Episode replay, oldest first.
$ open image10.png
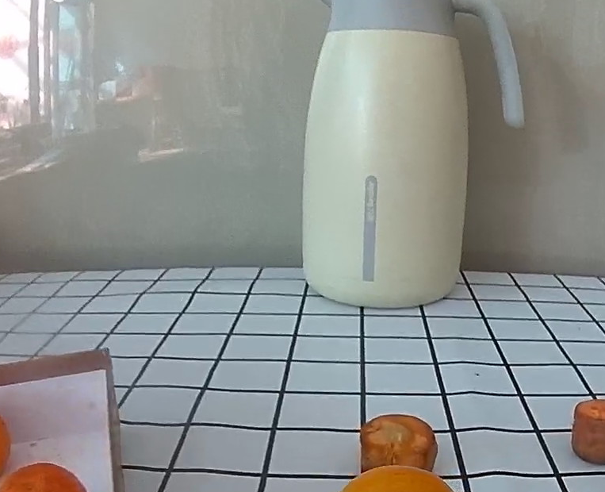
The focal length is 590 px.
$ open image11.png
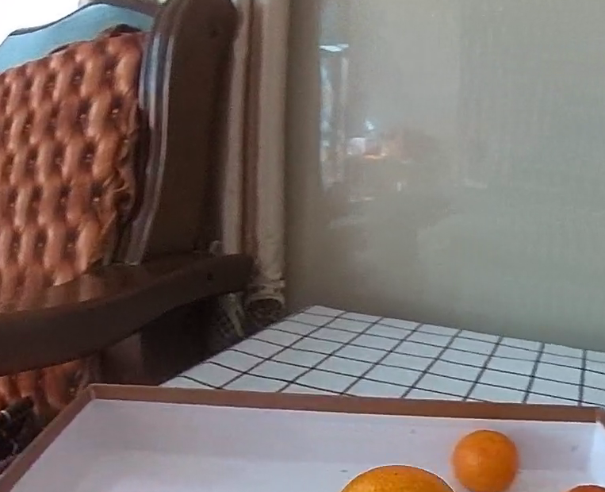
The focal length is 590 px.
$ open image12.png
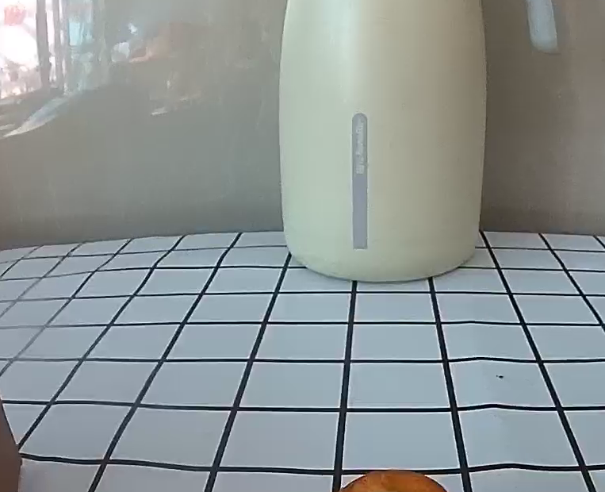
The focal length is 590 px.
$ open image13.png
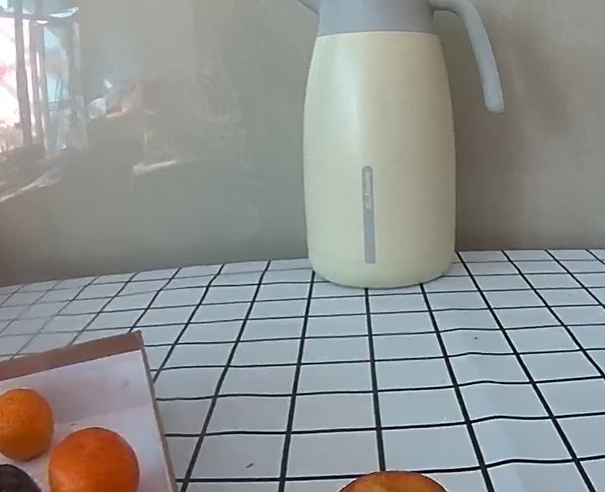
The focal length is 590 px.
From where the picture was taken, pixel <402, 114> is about 0.46m away.
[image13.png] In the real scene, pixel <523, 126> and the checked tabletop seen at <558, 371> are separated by 0.33m, point to point.
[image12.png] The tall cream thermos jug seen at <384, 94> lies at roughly 0.32m from the camera.
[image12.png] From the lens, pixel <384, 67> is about 0.32m away.
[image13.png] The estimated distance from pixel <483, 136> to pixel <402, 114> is 0.16m.
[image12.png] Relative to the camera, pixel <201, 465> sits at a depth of 0.21m.
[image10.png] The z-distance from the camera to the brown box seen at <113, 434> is 0.22m.
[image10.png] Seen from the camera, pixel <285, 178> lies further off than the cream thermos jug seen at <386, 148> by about 0.15m.
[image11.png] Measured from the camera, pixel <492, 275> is 0.66m away.
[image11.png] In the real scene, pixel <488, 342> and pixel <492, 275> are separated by 0.10m, point to point.
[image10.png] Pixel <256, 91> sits 0.56m from the camera.
